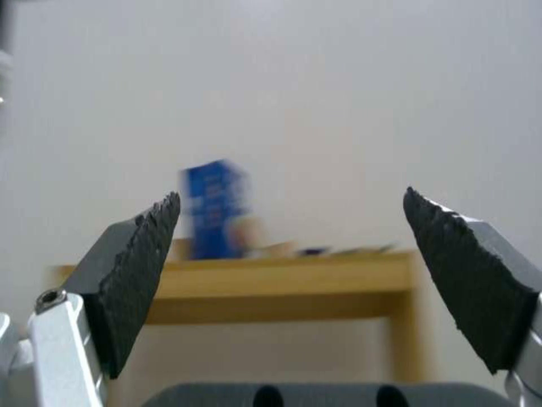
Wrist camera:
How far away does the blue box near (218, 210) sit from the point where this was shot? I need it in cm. approximately 107.7 centimeters
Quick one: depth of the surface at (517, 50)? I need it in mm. approximately 1454 millimeters
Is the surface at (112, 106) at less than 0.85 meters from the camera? no
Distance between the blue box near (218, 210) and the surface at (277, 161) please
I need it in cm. approximately 50.6 centimeters
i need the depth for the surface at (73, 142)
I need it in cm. approximately 158.1 centimeters
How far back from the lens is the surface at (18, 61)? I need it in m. approximately 1.657 meters
